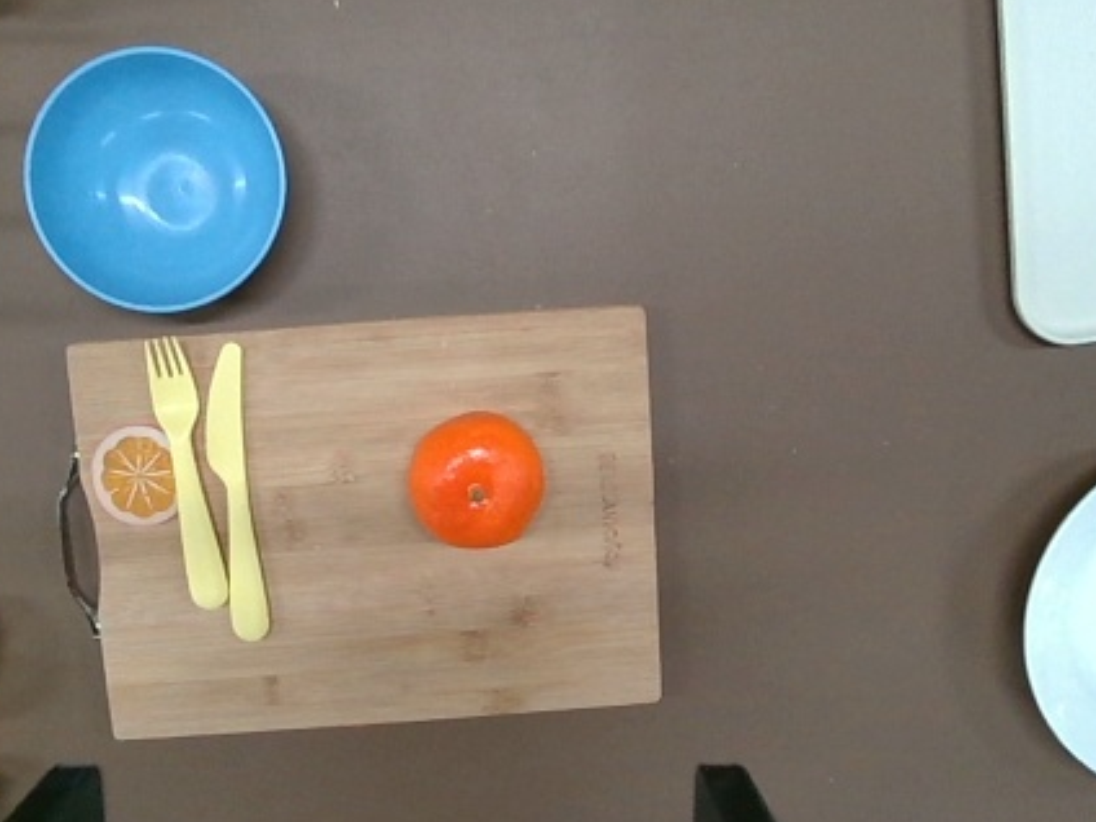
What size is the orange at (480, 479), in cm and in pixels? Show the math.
Real span: about 7.1 cm
Edge pixels: (409, 479), (544, 479)
Span in the image = 544 - 409 = 135 px
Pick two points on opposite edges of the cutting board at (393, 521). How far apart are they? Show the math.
Real span: about 32.1 cm
Edge pixels: (97, 541), (652, 504)
Span in the image = sqrt((652 - 97)^2 + (541 - 504)^2) = 556 px
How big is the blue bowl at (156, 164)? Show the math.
Real span: about 13.6 cm
Edge pixels: (155, 47), (155, 311)
Span in the image = 311 - 47 = 264 px
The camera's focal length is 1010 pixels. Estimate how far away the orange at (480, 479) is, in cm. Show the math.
Distance from the camera = focal length * real span / span in the image = 1010 * 7.1 / 135 = 53.1 cm
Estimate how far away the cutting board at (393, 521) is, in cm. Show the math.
Distance from the camera = focal length * real span / span in the image = 1010 * 32.1 / 556 = 58.3 cm
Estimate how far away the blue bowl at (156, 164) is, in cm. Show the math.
Distance from the camera = focal length * real span / span in the image = 1010 * 13.6 / 264 = 52.0 cm
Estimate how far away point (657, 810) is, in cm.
62.1
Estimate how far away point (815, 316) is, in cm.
58.5
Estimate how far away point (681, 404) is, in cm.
59.0
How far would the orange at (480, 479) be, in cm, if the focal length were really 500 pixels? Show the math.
Distance from the camera = focal length * real span / span in the image = 500 * 7.1 / 135 = 26.3 cm
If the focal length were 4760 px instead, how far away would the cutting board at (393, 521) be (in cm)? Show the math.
Distance from the camera = focal length * real span / span in the image = 4760 * 32.1 / 556 = 274.8 cm
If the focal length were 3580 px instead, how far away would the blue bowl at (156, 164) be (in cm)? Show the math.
Distance from the camera = focal length * real span / span in the image = 3580 * 13.6 / 264 = 184.4 cm
